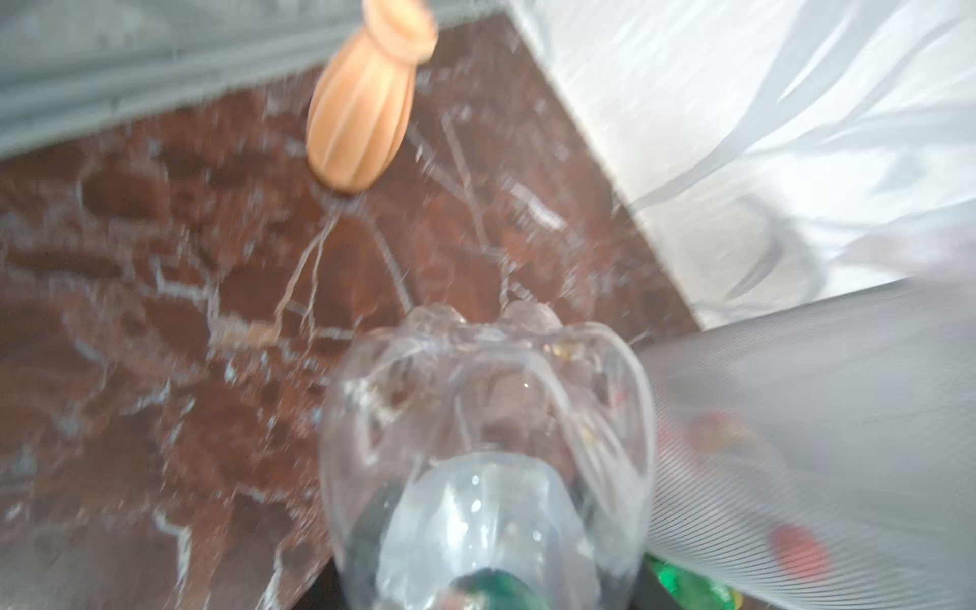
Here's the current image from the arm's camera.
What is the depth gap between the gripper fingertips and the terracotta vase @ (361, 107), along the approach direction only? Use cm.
Around 16.6 centimetres to go.
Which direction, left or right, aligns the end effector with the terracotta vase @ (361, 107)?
I'd say left.
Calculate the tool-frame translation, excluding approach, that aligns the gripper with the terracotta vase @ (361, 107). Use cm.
Move the gripper 7.0 centimetres to the left and 9.4 centimetres up.
